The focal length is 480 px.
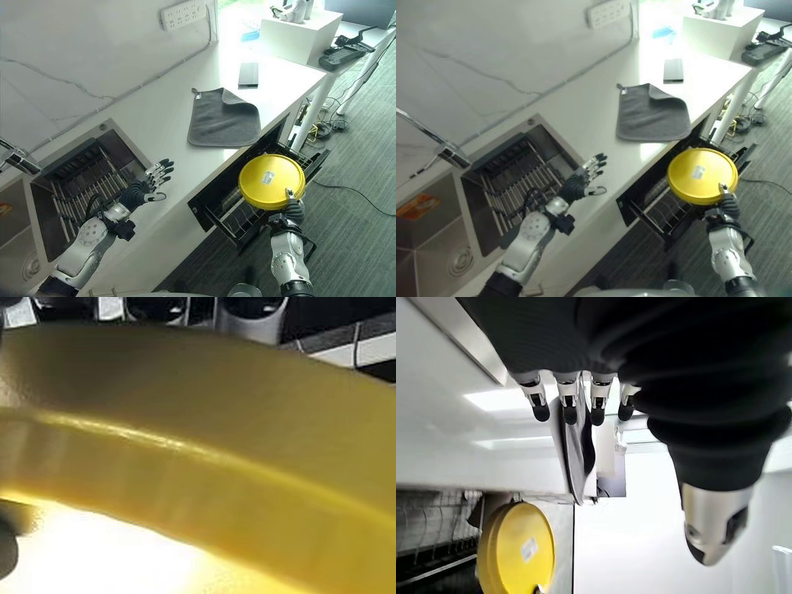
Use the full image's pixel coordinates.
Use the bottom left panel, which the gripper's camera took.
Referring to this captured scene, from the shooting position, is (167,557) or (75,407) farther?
(167,557)

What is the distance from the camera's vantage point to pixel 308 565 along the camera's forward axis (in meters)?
0.076

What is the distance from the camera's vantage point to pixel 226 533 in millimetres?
78

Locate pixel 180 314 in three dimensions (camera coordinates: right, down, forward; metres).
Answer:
(-0.005, -0.035, 0.133)

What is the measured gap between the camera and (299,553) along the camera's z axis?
77 mm

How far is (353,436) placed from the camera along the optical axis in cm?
8.6

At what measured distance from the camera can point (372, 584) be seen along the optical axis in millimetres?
76

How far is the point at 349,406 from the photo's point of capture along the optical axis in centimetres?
8.9

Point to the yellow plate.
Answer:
(305, 585)

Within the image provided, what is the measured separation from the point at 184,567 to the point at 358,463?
54 mm

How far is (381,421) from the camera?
88mm

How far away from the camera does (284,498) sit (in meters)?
0.079

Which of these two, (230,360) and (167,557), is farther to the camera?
(167,557)

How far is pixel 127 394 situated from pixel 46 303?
45 millimetres

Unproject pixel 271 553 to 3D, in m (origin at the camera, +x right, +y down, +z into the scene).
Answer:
(0.011, 0.017, 0.077)

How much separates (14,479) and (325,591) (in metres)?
0.058
